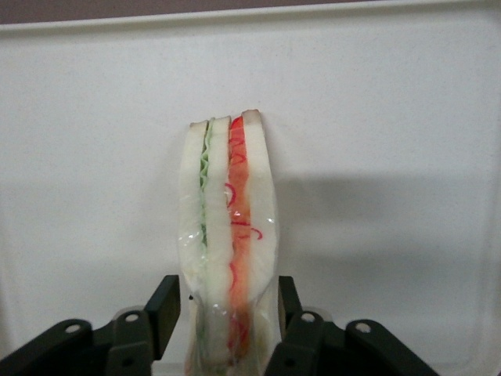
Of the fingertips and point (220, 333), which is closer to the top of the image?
The fingertips are closer to the top edge than point (220, 333).

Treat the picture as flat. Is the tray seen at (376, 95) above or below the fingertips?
The tray seen at (376, 95) appears above the fingertips in the picture.

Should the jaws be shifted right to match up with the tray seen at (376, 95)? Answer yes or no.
yes

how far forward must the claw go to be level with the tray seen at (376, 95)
45 mm in the pointing direction.

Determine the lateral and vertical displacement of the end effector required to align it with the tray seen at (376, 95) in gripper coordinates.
Go 91 mm to the right and 107 mm up.

